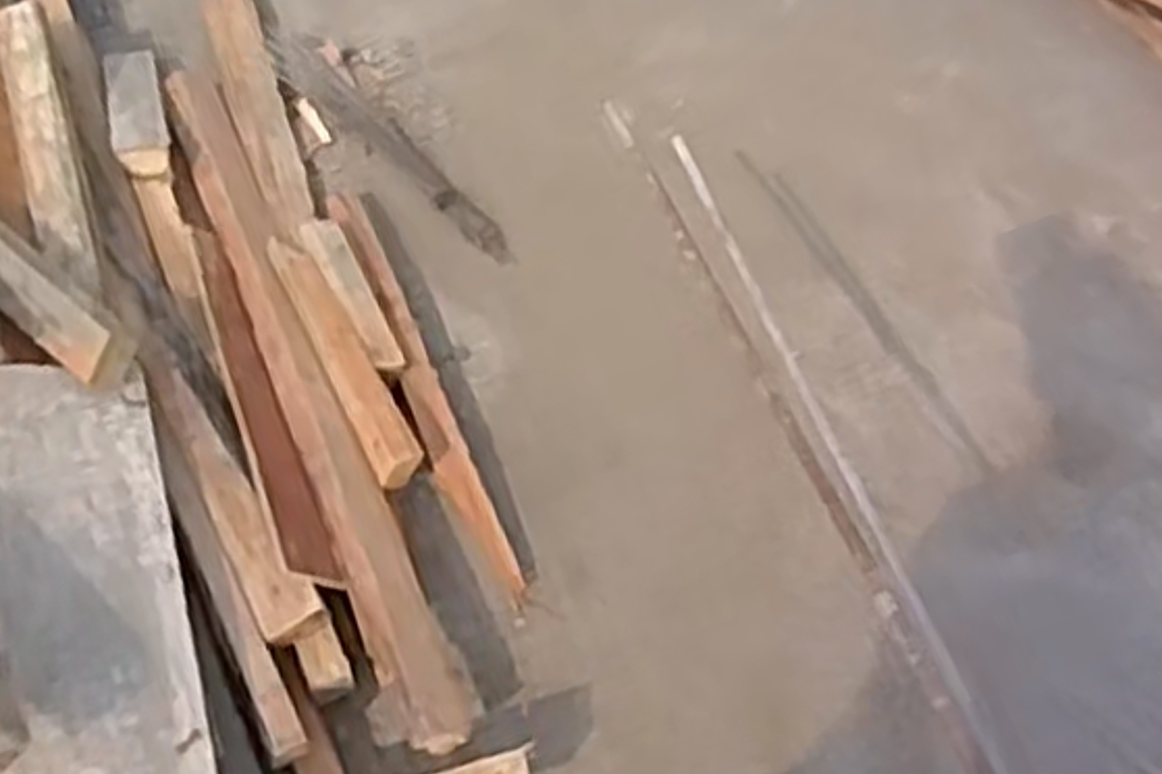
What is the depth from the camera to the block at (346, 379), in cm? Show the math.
Edge pixels: (278, 238), (399, 489)
Real span parallel to the image plane ≈ 30.4 cm
Span in the image = sqrt((399 - 278)^2 + (489 - 238)^2) = 279 px
Focal length ≈ 1370 px
Distance = focal length * real span / span in the image = 1370 * 30.4 / 279 = 149.3 cm
